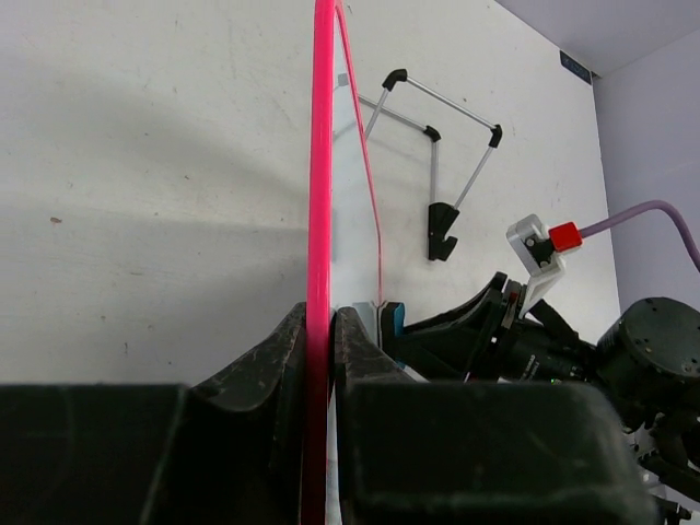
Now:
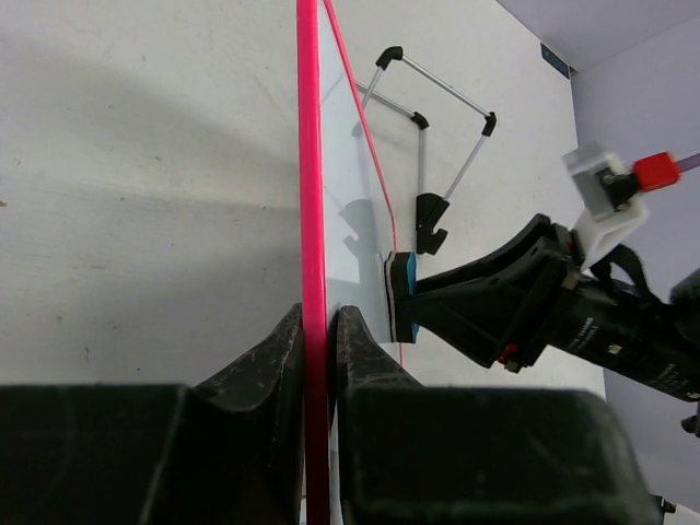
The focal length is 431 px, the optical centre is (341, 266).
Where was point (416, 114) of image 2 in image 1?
[428, 127]
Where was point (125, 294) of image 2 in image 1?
[158, 297]
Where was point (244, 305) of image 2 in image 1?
[263, 308]
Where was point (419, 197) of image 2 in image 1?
[431, 206]
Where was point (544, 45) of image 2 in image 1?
[563, 53]
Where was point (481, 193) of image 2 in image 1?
[495, 200]
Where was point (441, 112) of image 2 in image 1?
[454, 123]
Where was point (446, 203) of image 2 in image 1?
[456, 212]
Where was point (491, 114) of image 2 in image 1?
[497, 126]
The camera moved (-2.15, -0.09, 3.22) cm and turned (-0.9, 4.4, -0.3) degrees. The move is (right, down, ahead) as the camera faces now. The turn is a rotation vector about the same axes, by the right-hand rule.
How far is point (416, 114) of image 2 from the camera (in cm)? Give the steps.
Same point in image 1: (428, 127)
Lens distortion: small
Without the rotation = (428, 127) rotated by (0.9, -4.4, 0.3) degrees = (395, 122)
Parallax in x = 395 - 416 = -21 px
Pixels from centre = 395 - 341 = 54 px
Depth = (focal length * move right - pixels from centre * move ahead) / parallax = (431 * (-2.15) - 54 * 3.22) / (-21) = (-926.65 - 173.88) / (-21) = -1100.53 / (-21) = 52.4 cm
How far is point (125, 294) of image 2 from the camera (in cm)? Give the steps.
Same point in image 1: (158, 297)
Lens distortion: small
Without the rotation = (158, 297) rotated by (0.9, -4.4, 0.3) degrees = (118, 290)
Parallax in x = 118 - 125 = -7 px, too small to triangulate
Estimated depth: about 30.1 cm
